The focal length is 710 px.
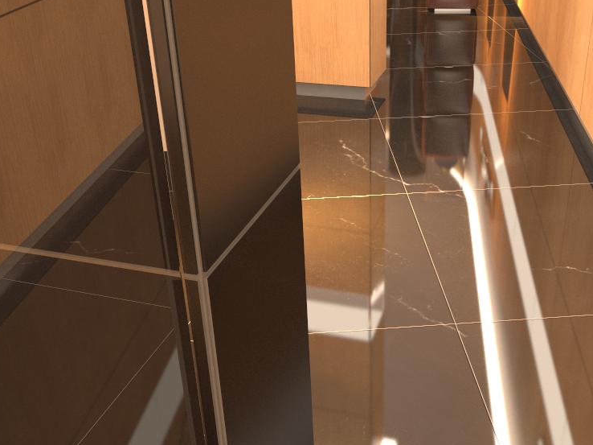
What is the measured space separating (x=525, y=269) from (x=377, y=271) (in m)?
0.56

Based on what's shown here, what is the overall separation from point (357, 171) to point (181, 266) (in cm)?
258

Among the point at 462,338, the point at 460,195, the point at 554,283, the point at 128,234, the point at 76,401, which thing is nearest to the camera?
the point at 76,401

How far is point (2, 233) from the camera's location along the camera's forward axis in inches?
22.4

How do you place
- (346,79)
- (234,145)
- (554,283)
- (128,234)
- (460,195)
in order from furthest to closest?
(346,79) > (460,195) > (554,283) > (234,145) > (128,234)

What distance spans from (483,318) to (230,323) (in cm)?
151

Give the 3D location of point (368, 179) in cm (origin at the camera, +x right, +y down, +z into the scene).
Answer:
(35, -21, 343)

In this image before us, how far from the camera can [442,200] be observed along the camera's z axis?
320 centimetres

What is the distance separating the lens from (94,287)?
2.41ft

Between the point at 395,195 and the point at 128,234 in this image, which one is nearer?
the point at 128,234

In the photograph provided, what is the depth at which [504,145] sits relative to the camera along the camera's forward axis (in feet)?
12.2

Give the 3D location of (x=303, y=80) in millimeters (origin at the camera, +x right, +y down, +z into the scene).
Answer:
(43, -901, 4484)

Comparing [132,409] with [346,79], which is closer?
[132,409]

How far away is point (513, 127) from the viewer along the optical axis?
3943 millimetres

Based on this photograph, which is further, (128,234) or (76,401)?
(128,234)

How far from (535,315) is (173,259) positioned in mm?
1775

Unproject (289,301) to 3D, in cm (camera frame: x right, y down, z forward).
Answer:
(-1, 15, 138)

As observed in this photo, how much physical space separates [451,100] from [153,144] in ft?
12.4

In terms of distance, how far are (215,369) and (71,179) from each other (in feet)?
1.66

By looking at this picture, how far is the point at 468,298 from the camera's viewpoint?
2526mm

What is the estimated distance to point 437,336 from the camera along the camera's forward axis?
2.35m

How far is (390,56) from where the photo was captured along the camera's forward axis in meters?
5.32

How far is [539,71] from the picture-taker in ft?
15.9
